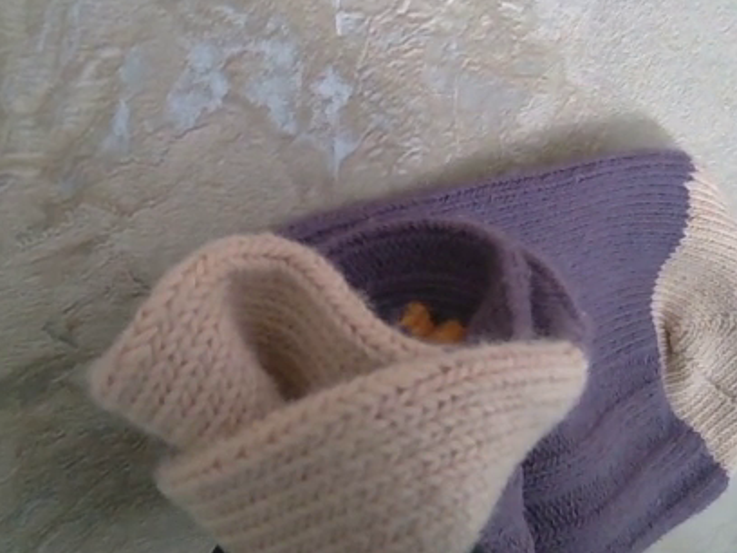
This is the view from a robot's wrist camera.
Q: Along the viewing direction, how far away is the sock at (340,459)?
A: 63 millimetres
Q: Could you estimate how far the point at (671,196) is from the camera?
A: 140 millimetres
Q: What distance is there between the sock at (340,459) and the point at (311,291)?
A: 21 millimetres
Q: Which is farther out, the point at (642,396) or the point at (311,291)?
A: The point at (642,396)
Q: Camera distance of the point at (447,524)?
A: 65 millimetres
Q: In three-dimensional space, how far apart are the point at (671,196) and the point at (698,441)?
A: 55 millimetres
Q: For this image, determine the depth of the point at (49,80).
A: 80 millimetres
